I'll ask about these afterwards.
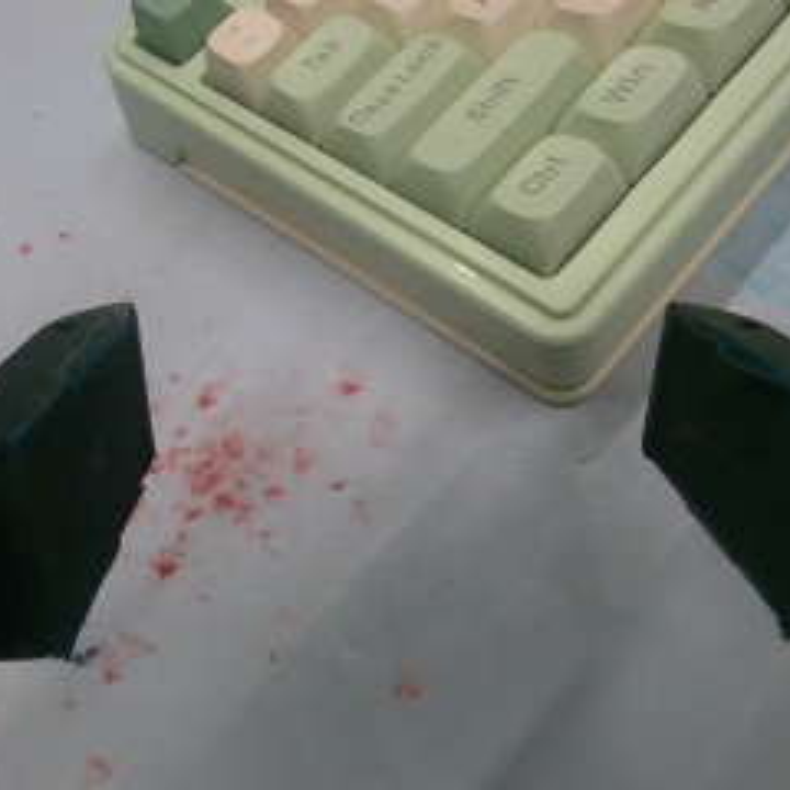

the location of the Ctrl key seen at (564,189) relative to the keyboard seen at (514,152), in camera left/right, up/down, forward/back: 0.2 inches right, 0.4 inches down and 0.4 inches back
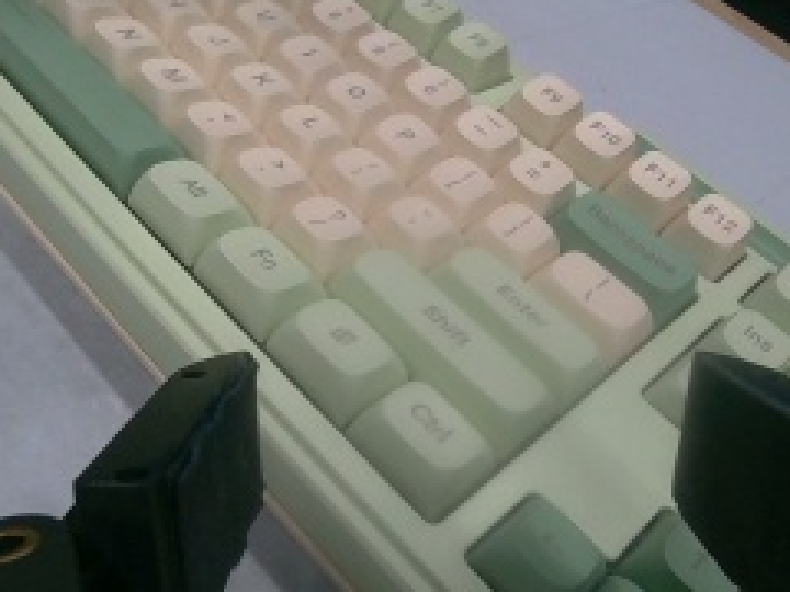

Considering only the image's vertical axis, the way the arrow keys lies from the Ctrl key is down.
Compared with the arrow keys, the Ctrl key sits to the left in the photo.
